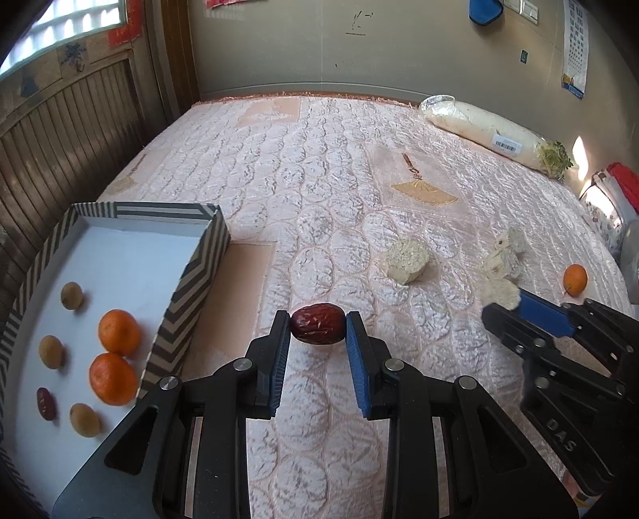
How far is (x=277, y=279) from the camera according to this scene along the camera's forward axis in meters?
0.166

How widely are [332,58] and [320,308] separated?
0.695 metres

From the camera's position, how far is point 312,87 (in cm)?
57.6

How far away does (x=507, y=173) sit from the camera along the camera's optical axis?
11.17 inches

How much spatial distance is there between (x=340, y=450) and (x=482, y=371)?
0.341 ft

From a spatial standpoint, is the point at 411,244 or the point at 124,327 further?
the point at 411,244

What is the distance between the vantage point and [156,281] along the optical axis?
0.526 feet

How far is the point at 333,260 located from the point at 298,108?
33.7 centimetres

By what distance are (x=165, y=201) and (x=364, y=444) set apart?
276mm

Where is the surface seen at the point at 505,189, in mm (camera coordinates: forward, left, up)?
(255, -262, 99)

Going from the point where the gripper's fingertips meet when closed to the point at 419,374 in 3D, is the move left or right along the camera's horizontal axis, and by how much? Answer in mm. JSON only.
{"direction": "right", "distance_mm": 35}

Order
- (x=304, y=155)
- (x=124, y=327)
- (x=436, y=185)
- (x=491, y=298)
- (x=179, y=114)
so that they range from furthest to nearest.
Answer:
(x=179, y=114), (x=304, y=155), (x=436, y=185), (x=491, y=298), (x=124, y=327)

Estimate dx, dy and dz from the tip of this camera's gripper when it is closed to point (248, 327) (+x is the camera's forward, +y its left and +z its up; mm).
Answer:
(14, 42, -6)

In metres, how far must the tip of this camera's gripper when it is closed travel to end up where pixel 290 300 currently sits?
0.033

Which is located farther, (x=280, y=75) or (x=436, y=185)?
(x=280, y=75)

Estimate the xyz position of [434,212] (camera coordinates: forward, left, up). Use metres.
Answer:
(0.215, -0.114, 0.046)

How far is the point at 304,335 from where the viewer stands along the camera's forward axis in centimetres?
11.5

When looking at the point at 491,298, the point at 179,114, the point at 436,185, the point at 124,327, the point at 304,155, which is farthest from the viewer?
the point at 179,114

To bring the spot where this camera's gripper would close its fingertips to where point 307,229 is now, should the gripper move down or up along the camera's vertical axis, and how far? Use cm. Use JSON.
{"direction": "up", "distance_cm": 5.9}

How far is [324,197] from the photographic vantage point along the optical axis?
0.724 ft

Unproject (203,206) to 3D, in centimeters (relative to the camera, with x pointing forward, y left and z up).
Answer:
(16.0, 8.0, 3.9)

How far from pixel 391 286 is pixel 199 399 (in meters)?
0.137

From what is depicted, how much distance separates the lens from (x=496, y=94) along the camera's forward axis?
49.2 cm

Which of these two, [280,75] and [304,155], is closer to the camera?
[304,155]

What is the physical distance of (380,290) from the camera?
16.3 cm

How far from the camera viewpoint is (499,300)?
12.8cm
